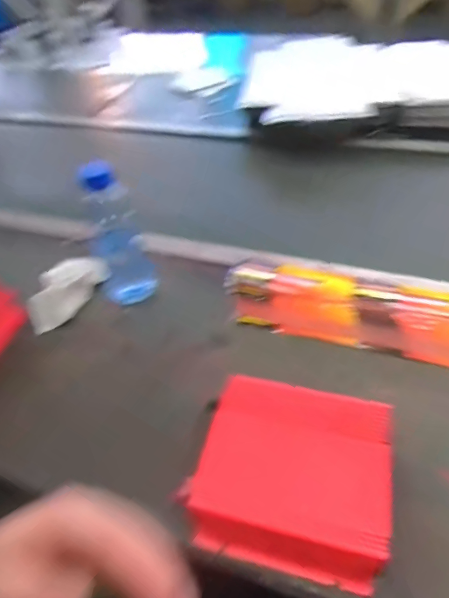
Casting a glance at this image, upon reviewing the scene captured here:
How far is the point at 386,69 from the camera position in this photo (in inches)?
40.80

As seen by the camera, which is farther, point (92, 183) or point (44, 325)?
point (44, 325)

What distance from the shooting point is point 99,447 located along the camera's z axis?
62.0 cm

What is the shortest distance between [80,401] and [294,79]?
92.2 cm

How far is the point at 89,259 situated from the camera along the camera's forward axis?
2.049 ft

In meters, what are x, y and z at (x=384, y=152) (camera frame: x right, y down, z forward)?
(0.367, -0.337, 0.955)

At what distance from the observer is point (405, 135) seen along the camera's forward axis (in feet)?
2.99

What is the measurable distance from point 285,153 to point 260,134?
0.09 metres

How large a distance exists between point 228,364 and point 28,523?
38.2cm

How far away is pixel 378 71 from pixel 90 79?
1.11m

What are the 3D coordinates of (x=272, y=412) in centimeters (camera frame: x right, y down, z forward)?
(4.8, 11.5, 41.8)

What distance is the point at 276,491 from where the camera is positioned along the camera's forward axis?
380 millimetres

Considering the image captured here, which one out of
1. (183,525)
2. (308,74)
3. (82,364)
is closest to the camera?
(183,525)

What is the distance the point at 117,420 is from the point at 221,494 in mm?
279

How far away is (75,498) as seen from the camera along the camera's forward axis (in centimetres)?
24.1

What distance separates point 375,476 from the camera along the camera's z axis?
37.0 centimetres

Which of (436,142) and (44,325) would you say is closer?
(44,325)

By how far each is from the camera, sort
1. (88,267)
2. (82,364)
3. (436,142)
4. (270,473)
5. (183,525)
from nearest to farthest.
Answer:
(270,473) < (183,525) < (82,364) < (88,267) < (436,142)

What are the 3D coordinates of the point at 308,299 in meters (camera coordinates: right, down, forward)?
(0.115, 0.001, 0.570)

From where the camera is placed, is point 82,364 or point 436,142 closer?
point 82,364

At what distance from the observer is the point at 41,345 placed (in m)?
0.56

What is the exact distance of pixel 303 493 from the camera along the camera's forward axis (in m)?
0.38

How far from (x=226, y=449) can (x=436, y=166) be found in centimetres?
83.0
